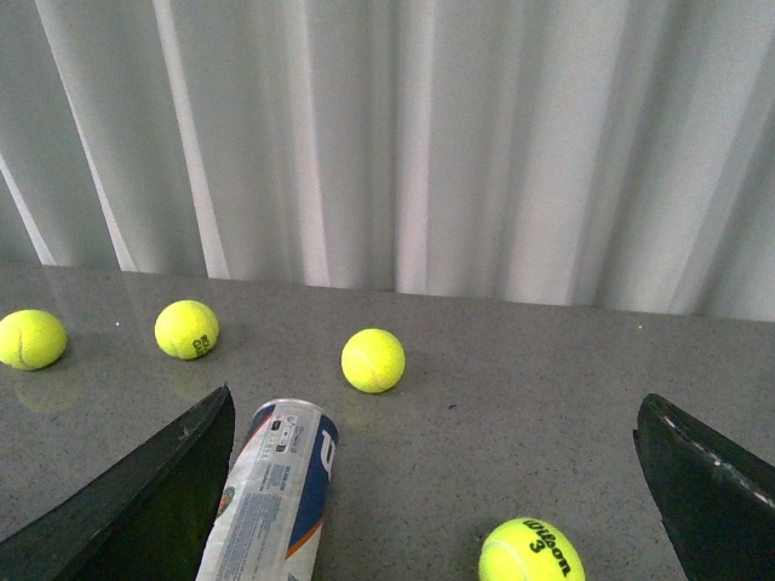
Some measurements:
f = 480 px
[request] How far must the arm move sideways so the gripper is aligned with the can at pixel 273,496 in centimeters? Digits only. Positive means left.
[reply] 8.9
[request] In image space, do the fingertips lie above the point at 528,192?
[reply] no
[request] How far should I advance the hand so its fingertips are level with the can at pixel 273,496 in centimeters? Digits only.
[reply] 14.4
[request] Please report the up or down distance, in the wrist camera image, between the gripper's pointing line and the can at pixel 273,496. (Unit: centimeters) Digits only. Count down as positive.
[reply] 22.0
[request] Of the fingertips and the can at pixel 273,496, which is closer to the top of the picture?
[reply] the fingertips
